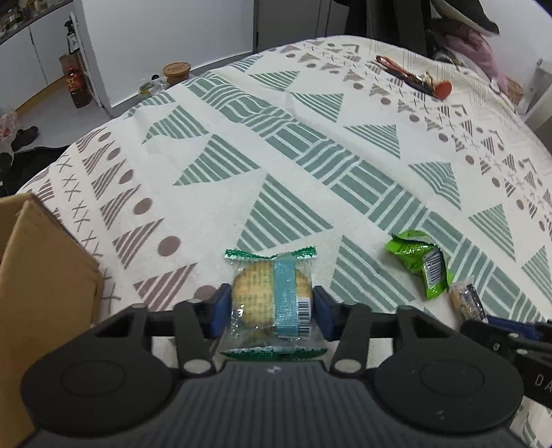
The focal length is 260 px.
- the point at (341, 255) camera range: 18.3 cm
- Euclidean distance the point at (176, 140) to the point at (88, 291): 17.7 cm
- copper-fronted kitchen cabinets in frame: false
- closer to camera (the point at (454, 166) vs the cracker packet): the cracker packet
